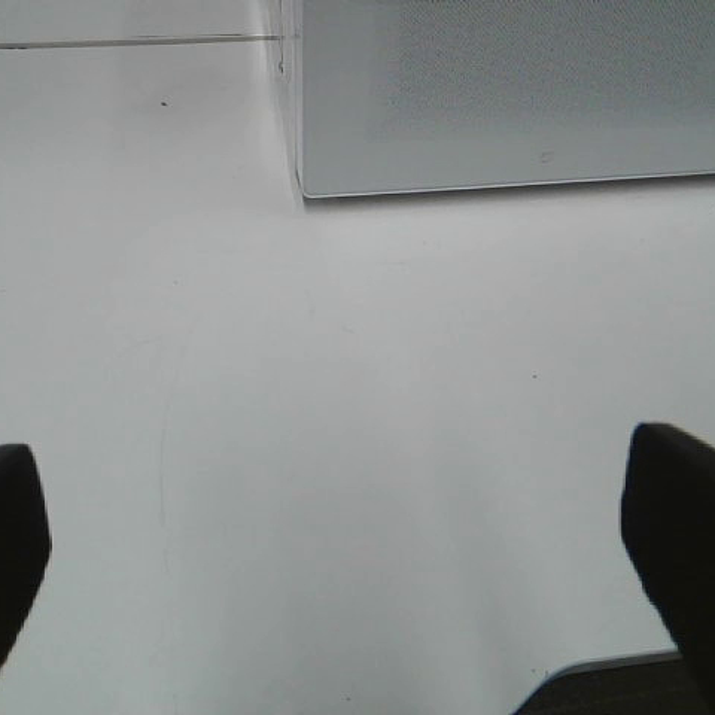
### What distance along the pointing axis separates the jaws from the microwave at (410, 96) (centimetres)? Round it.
About 39 cm

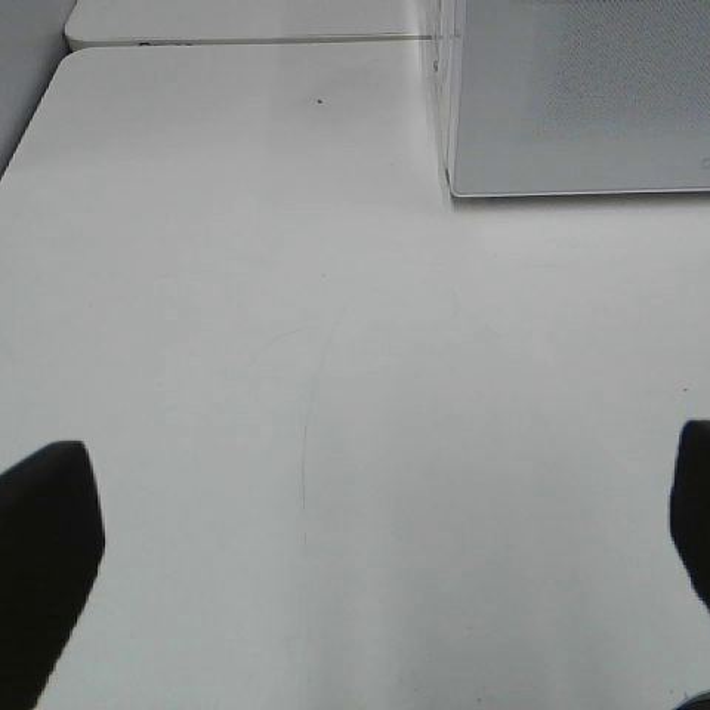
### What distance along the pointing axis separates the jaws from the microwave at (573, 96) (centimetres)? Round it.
About 39 cm

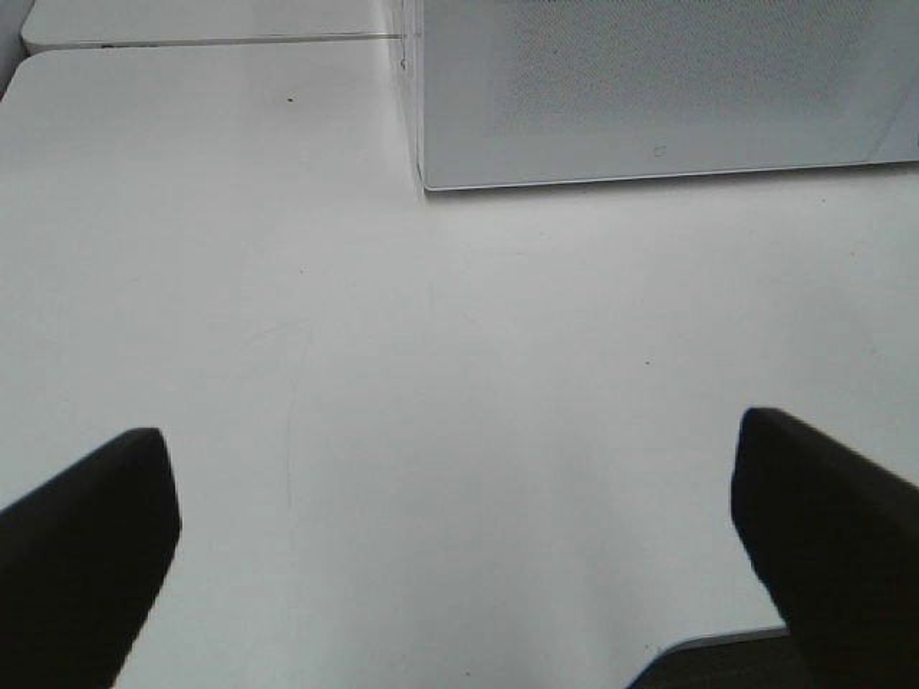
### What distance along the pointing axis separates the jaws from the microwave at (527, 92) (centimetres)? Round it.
About 40 cm

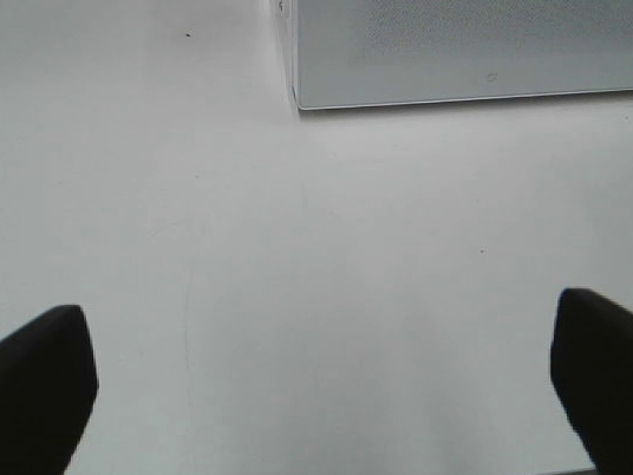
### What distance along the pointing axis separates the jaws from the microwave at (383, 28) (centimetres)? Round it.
About 40 cm

